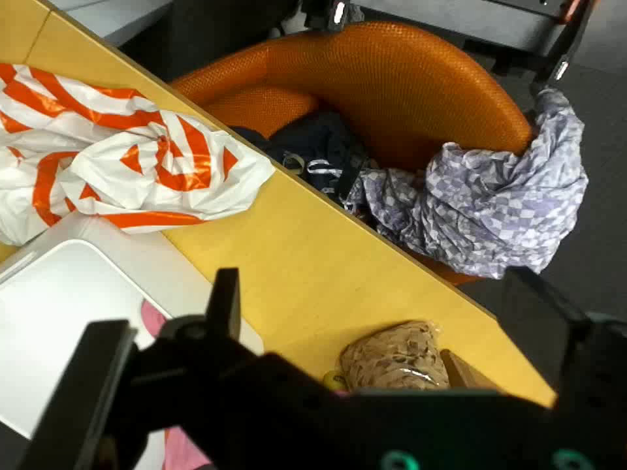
depth to the surface at column 189, row 290	64.7 centimeters
can see the checked cloth	true
